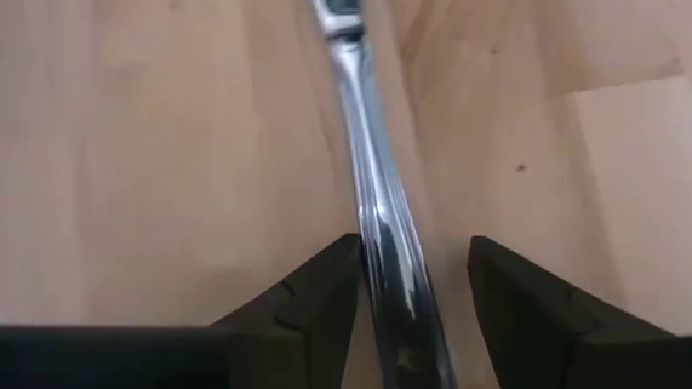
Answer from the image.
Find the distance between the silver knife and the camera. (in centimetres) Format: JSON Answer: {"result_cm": 10.0}
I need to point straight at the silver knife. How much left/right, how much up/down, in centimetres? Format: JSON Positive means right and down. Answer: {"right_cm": -0.2, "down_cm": 2.6}
